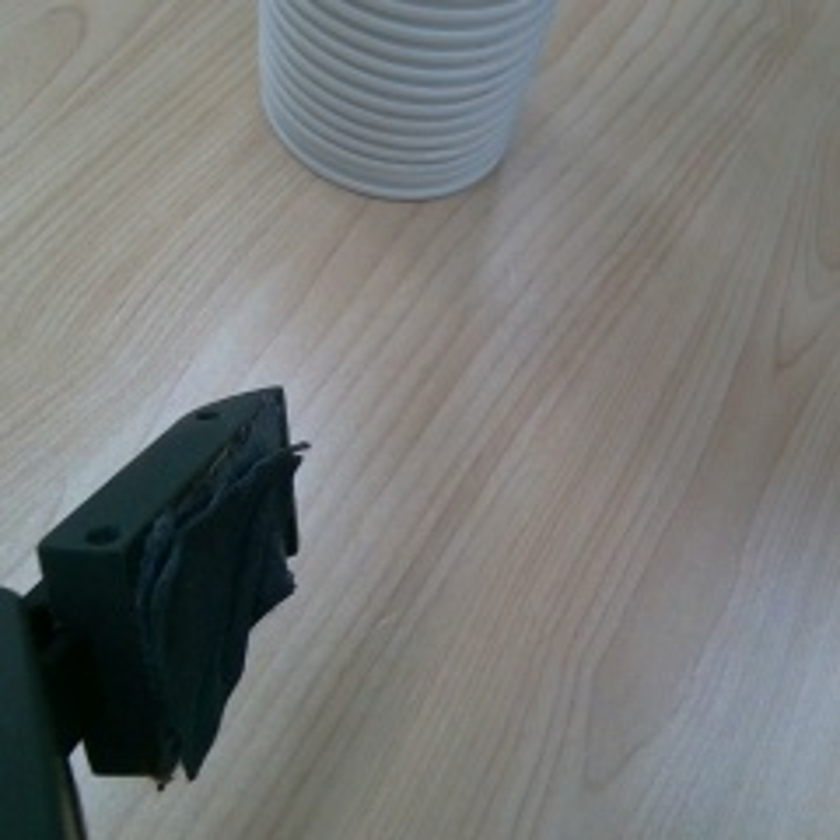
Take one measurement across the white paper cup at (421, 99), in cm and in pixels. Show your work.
Physical size: about 6.8 cm
Endpoints: (264, 99), (519, 99)
Apparent size = 519 - 264 = 255 px
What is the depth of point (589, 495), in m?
0.191
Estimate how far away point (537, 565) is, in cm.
18.1
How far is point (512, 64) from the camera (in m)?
0.184
